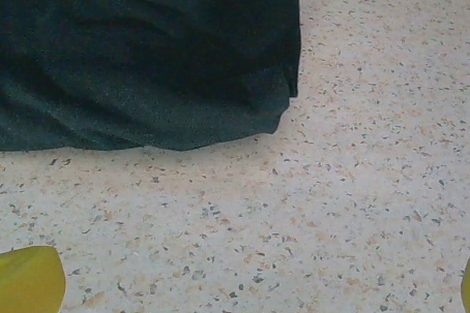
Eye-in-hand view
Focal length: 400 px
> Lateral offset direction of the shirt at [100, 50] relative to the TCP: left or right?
Left
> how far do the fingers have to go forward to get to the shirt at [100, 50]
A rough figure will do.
Approximately 13 centimetres
